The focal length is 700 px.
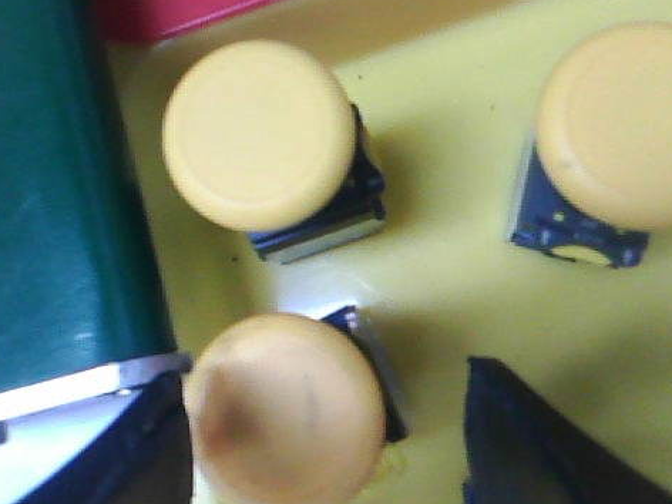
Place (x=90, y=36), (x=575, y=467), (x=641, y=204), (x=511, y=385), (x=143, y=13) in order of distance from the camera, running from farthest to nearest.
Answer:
(x=143, y=13)
(x=90, y=36)
(x=641, y=204)
(x=511, y=385)
(x=575, y=467)

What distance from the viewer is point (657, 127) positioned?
126 millimetres

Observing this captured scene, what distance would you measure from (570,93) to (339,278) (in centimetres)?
9.5

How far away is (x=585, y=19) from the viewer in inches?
8.19

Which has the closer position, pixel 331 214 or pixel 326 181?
pixel 326 181

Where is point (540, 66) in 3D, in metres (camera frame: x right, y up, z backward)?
(0.060, 0.055, -0.208)

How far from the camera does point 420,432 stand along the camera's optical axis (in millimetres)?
199

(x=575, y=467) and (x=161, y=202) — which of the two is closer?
(x=575, y=467)

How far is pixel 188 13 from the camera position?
0.190 metres

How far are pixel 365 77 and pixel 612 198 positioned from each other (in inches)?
4.13

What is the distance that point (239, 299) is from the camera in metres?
0.208

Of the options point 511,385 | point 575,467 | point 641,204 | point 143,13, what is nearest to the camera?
point 575,467

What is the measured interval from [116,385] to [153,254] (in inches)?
1.19

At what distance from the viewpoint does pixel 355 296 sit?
0.674ft

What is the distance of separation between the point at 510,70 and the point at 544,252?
0.198ft

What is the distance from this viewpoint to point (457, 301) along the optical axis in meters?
0.202

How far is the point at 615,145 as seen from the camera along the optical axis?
0.127 m

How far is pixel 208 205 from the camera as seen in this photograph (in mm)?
135

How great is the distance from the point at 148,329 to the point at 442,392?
0.090 m

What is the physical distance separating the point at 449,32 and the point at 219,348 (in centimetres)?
12.8

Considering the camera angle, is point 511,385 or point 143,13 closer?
point 511,385

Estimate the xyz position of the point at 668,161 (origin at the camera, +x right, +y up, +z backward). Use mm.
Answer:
(59, 16, -125)

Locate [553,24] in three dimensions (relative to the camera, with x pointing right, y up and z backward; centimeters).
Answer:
(6.4, 6.7, -20.9)
